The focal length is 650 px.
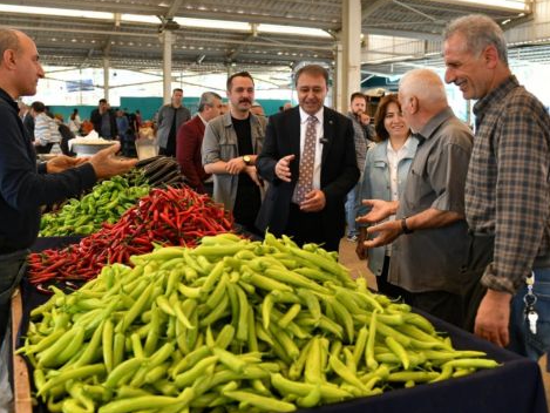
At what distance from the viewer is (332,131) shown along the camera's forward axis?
3.80m

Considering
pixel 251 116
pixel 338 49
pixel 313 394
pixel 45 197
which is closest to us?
pixel 313 394

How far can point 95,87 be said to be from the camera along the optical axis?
3031 centimetres

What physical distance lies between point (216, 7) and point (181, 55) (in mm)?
11227

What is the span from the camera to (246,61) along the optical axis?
27.1 m

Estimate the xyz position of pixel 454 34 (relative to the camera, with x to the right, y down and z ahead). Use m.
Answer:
(0.63, -0.60, 2.27)

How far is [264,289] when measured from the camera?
70.8 inches

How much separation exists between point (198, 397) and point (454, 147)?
1.72m

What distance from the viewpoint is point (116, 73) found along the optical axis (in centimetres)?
3203

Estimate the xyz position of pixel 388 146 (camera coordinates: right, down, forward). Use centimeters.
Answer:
(80, -43, 456)

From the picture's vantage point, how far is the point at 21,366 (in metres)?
1.92

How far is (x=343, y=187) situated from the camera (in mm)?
3749

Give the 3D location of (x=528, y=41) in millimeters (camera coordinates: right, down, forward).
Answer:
(7010, -4562, 17767)

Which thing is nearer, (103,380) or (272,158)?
(103,380)

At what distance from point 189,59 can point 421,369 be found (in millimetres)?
26045

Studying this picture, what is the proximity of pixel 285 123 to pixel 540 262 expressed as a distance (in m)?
1.88

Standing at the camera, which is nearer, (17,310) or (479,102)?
(479,102)

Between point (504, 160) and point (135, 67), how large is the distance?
29555 mm

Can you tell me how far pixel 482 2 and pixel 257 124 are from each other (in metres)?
12.3

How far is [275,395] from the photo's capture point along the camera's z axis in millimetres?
1554

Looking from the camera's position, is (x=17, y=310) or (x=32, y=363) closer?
(x=32, y=363)

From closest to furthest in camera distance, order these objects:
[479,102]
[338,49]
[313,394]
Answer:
[313,394] → [479,102] → [338,49]

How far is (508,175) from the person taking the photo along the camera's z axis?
2.12 metres
